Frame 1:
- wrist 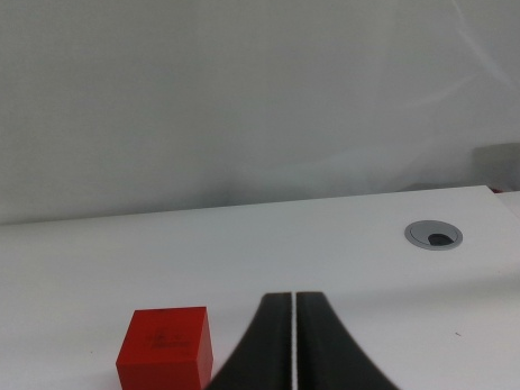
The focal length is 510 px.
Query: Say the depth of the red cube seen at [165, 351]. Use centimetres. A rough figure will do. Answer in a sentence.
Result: Along the camera's viewing axis, the red cube seen at [165, 351] is 32 centimetres out.
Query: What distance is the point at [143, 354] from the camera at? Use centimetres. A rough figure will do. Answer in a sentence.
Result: Looking through the camera, the point at [143, 354] is about 32 centimetres away.
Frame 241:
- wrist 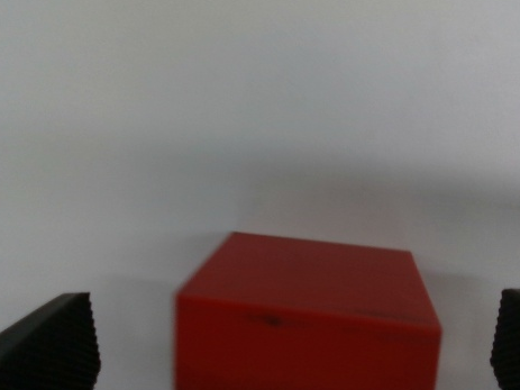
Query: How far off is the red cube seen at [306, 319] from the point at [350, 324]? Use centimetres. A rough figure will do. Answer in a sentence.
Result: The vector from the point at [350, 324] to the red cube seen at [306, 319] has a length of 1 centimetre.
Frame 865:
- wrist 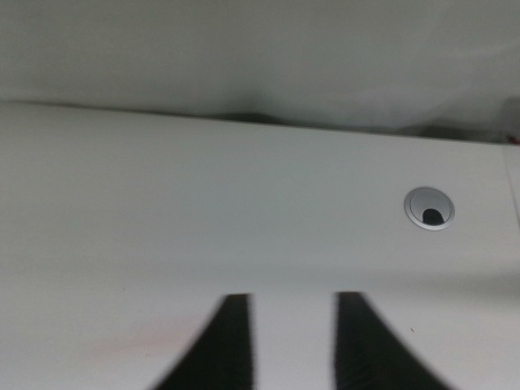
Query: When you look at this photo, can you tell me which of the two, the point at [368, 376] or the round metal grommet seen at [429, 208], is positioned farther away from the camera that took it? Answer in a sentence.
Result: Comparing how far the point at [368, 376] and the round metal grommet seen at [429, 208] are from the camera, the farther is the round metal grommet seen at [429, 208].
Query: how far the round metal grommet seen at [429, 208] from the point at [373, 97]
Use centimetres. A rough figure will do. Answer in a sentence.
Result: Taking depth into account, the round metal grommet seen at [429, 208] and the point at [373, 97] are 16 centimetres apart.
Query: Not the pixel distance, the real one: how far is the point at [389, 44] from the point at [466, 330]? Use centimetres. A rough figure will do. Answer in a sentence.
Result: The segment joining the point at [389, 44] and the point at [466, 330] has a length of 31 centimetres.
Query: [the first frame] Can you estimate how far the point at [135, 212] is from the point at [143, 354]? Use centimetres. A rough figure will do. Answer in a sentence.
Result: The point at [143, 354] and the point at [135, 212] sit about 31 centimetres from each other.
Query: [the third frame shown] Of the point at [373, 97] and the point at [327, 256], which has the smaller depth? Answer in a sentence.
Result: Of the point at [373, 97] and the point at [327, 256], the lower depth value goes to the point at [327, 256].
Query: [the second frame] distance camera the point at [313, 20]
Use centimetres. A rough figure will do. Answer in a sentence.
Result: The photo places the point at [313, 20] at a depth of 14 centimetres.
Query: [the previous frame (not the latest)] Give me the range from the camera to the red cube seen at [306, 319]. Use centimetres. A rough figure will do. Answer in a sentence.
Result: The camera sees the red cube seen at [306, 319] at a depth of 11 centimetres.
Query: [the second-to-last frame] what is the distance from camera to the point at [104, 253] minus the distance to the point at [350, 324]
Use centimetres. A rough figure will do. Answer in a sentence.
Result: Taking the point at [350, 324] as the reference, the point at [104, 253] is farther away by 5 centimetres.
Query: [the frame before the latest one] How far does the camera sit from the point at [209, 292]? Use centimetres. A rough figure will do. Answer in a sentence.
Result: The camera is separated from the point at [209, 292] by 12 centimetres.
